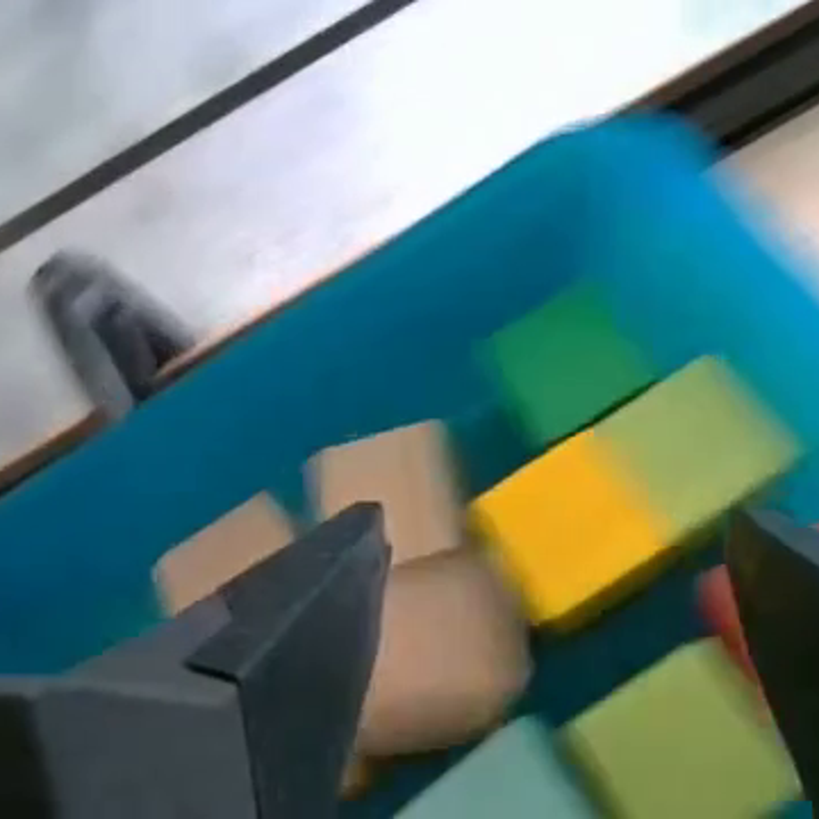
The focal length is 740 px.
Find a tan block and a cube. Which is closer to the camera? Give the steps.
Tan block: at (392, 467), depth ≈ 16.2 cm
Cube: at (676, 747), depth ≈ 11.9 cm
Comparison: 11.9 < 16.2
Answer: cube
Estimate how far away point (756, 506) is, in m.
0.147
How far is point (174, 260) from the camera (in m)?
1.365
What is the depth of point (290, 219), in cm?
133.8
